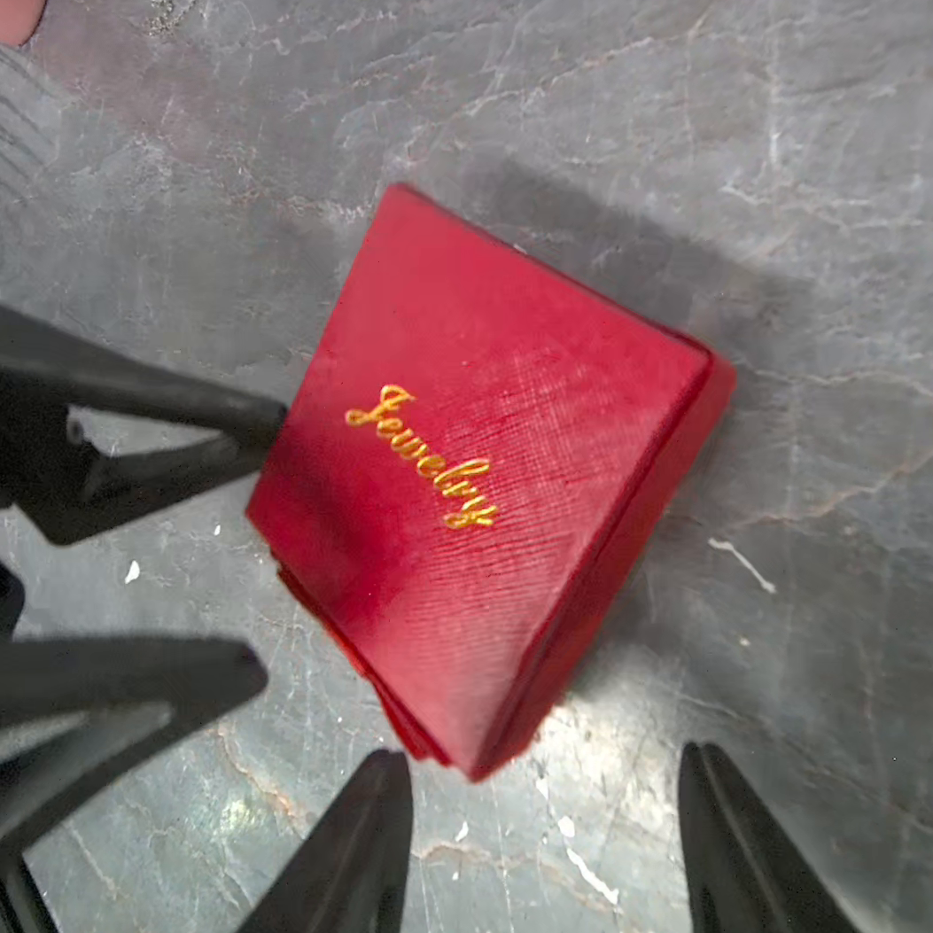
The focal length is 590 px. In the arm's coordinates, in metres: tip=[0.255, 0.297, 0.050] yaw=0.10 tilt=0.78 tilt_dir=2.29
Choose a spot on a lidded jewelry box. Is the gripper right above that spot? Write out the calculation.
Lidded jewelry box: pixel (483, 459)
Spot straight below the gripper: (639, 711)
Offset right in the image: about -0.016 m
Offset up in the image: about 0.049 m
Image right, in the arm's axes = (cos(yaw), sin(yaw)) = (cos(0.10), sin(0.10)) = (0.995, 0.100)
Image up, in the arm's axes = (-sin(yaw), cos(yaw)) = (-0.100, 0.995)
Move = offset right * image right + offset up * image up = -0.016 * (0.995, 0.100) + 0.049 * (-0.100, 0.995) = (-0.021, 0.047) m
Goal = tip + move = (0.255, 0.297) + (-0.021, 0.047) = (0.234, 0.344) m
Distance to move = sqrt((-0.021)^2 + 0.047^2) = 0.051 m
Lined up (within 0.02 m)? 0.051 >= 0.02, so no
